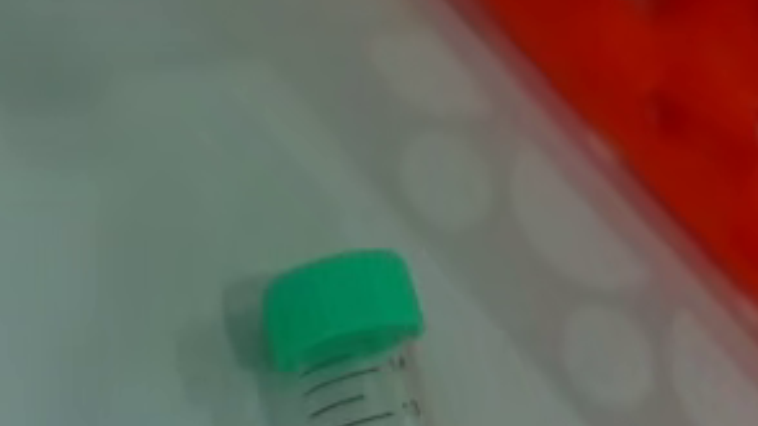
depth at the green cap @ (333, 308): 8.1 in.
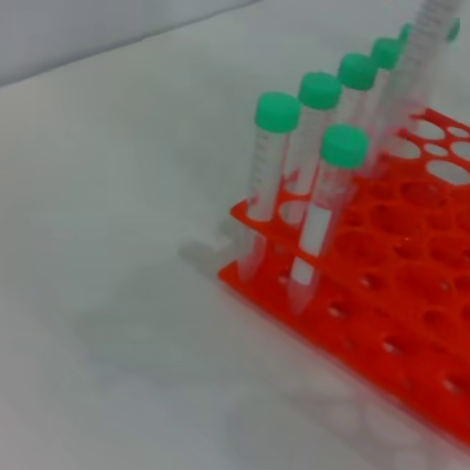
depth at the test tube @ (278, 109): 12.1 in.
